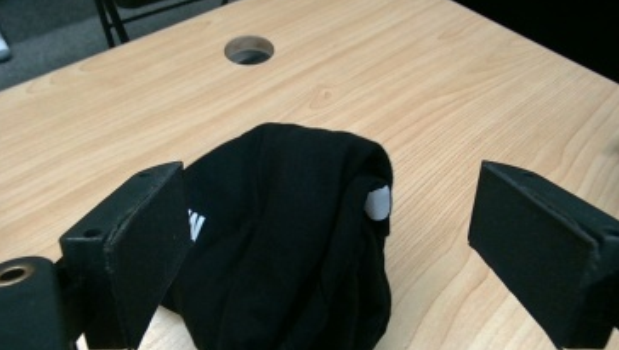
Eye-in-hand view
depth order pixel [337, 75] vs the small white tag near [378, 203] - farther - Pixel [337, 75]
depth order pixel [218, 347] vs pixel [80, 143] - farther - Pixel [80, 143]
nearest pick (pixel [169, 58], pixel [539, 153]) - Pixel [539, 153]
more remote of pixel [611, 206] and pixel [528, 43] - Pixel [528, 43]
